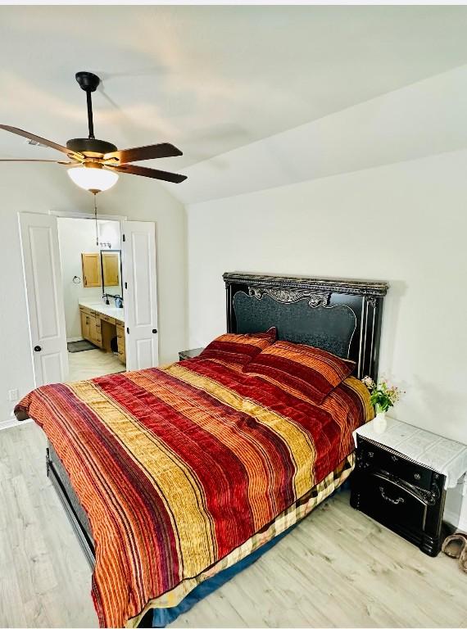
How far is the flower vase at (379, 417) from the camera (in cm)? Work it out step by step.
Endpoints: (378, 404), (378, 433)
Real size ≈ 20.5 cm
Size in the image = 433 − 404 = 29 px
Focal length ≈ 340 px
Depth = focal length × real size / size in the image = 340 × 20.5 / 29 = 240.3 cm
